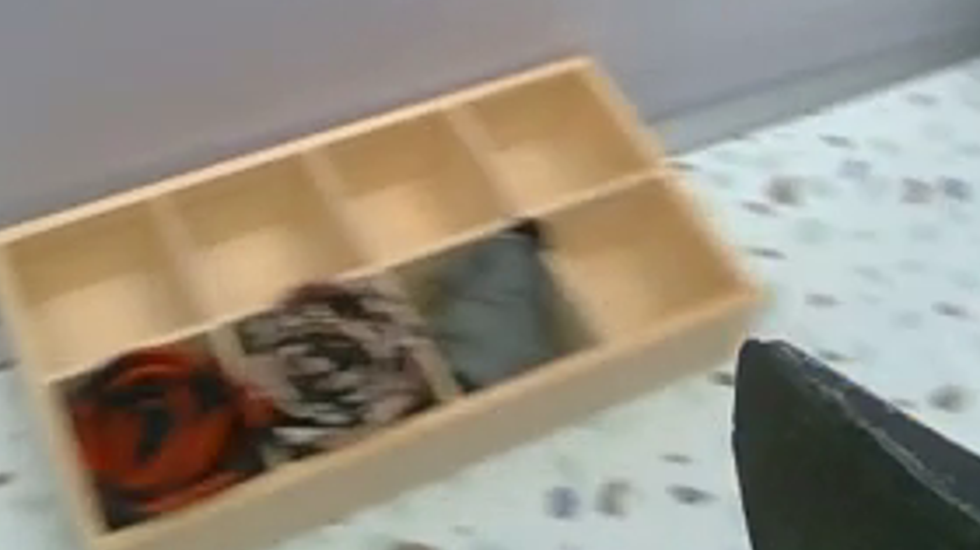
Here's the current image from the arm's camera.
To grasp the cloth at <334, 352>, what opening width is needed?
Approx. 69mm.
